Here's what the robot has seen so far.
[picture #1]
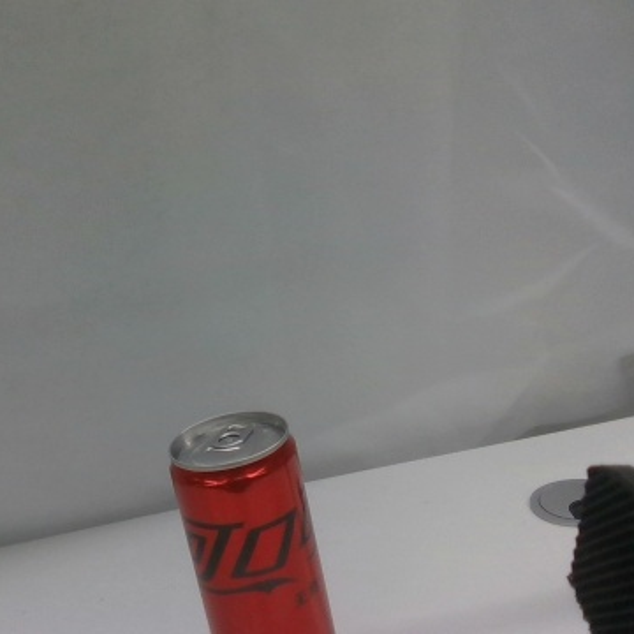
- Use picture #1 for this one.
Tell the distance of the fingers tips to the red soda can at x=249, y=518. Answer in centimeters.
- 19.1 cm
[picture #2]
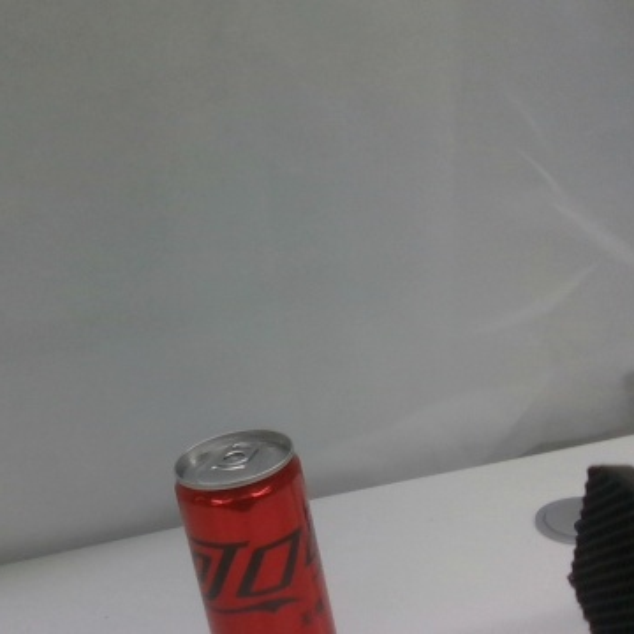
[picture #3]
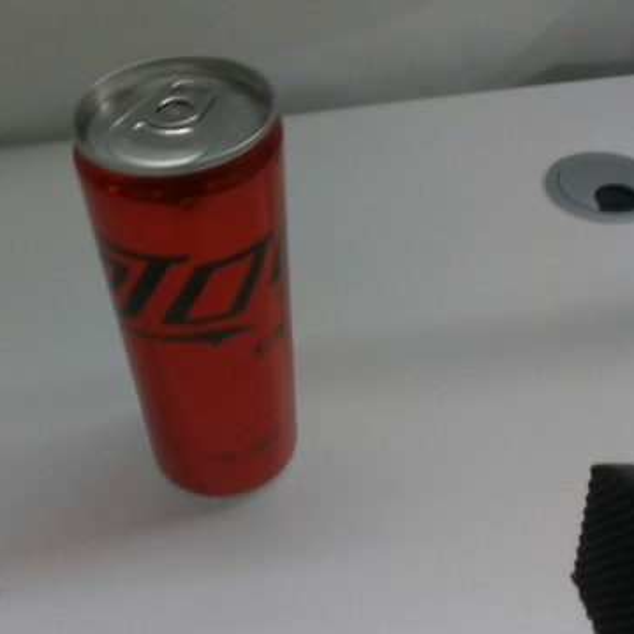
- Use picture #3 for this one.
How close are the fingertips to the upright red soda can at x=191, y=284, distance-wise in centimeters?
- 8.3 cm
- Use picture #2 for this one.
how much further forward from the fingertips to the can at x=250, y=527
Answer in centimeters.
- 15.8 cm
